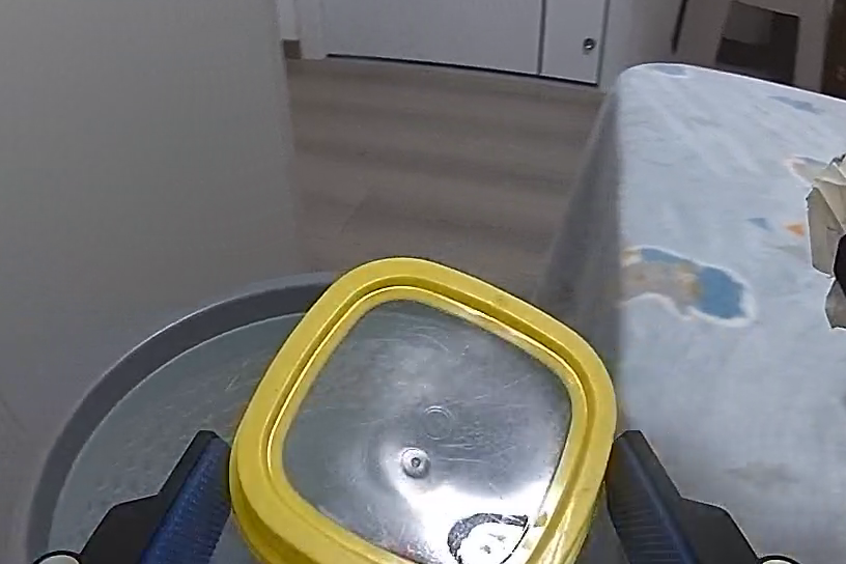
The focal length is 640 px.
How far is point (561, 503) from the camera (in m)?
0.100
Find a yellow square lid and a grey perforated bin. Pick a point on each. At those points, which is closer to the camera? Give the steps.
Yellow square lid: pixel (423, 446), depth: about 10.8 cm
Grey perforated bin: pixel (101, 459), depth: about 27.2 cm
Compare the depths: 10.8 < 27.2
Answer: yellow square lid
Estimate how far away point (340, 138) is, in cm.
140.6
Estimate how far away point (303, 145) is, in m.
1.381
